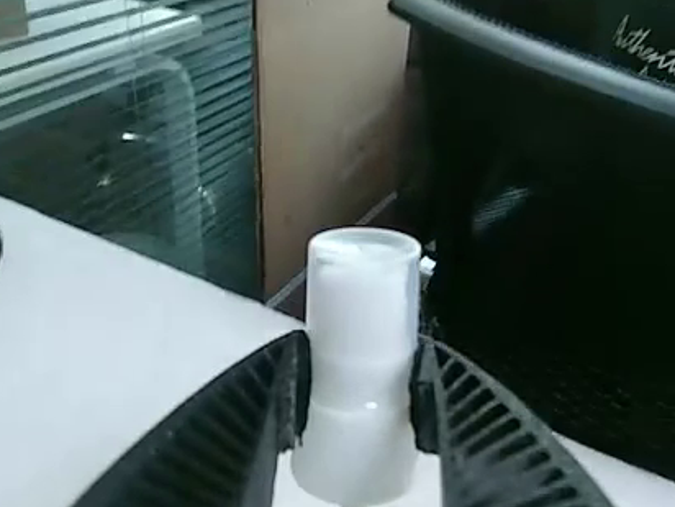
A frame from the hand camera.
[INFO] sensor-to-pixel (46, 343) distance: 0.50 m
[INFO] pixel (305, 95) camera depth: 1.26 m
[INFO] pixel (276, 214) z-depth: 1.31 m
[INFO] direct distance pixel (46, 343)–pixel (369, 187): 1.20 m
[INFO] pixel (369, 187) camera range: 1.65 m
[INFO] distant one of pixel (530, 59), pixel (354, 117): pixel (354, 117)
[INFO] pixel (646, 214) distance from viewpoint: 0.49 m
[INFO] d(pixel (305, 95), pixel (276, 214)): 0.21 m
